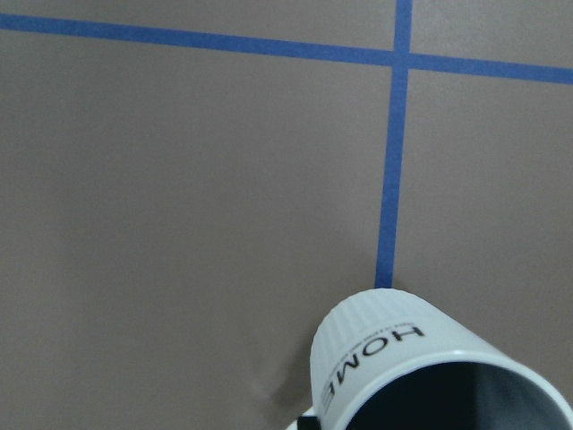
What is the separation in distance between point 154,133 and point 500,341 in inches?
9.18

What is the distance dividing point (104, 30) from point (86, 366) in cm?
19.7

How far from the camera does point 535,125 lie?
248 mm

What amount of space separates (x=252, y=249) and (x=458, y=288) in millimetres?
121

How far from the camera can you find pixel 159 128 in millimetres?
244

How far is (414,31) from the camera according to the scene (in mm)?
252

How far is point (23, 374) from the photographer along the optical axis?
0.23 metres

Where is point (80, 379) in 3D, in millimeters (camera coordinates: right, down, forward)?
(-116, 92, 230)

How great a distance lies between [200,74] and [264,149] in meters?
0.06

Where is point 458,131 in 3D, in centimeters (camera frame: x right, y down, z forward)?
(10.2, -4.9, 24.7)

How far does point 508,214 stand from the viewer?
24.3 centimetres

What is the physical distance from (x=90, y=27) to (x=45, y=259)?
0.460ft

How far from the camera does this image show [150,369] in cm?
23.1

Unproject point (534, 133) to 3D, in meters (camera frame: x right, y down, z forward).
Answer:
(0.147, -0.048, 0.247)

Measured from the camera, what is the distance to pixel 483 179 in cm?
24.4

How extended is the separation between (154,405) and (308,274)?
0.11 meters

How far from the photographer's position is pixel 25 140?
0.792 ft

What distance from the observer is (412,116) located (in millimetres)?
247
